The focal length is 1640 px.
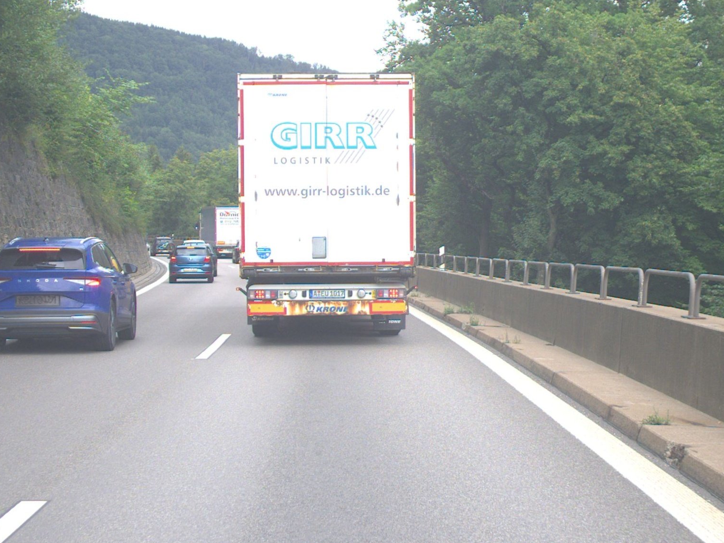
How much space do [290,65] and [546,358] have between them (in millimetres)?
6065

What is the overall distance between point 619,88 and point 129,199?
65.6 ft

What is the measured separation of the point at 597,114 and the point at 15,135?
22261mm

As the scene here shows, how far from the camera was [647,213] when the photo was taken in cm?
5421

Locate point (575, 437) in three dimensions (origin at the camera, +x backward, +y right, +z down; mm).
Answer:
(-12669, 1654, 1279)

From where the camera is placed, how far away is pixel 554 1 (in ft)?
209

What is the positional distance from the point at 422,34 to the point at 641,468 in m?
66.5

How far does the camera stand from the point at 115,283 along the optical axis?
863 inches

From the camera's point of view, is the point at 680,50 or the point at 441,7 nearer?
the point at 680,50

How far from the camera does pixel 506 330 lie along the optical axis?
25.5 meters

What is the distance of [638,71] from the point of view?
54.1m

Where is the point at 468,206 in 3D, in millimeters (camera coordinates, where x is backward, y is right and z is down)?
(-78516, 5093, -3087)

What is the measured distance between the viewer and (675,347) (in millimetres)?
14927

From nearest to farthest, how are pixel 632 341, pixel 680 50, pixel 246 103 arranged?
pixel 632 341, pixel 246 103, pixel 680 50

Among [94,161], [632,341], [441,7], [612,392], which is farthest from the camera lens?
[441,7]

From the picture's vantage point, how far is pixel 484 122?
7358 cm

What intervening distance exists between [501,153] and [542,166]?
4432 mm

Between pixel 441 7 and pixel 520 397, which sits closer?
pixel 520 397

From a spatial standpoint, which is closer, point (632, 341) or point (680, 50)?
point (632, 341)

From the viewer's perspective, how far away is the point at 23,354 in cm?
2231

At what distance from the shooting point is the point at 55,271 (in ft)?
70.0

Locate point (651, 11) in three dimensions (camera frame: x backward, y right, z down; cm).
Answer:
(-6659, 1177, -1054)

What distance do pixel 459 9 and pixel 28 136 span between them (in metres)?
35.2
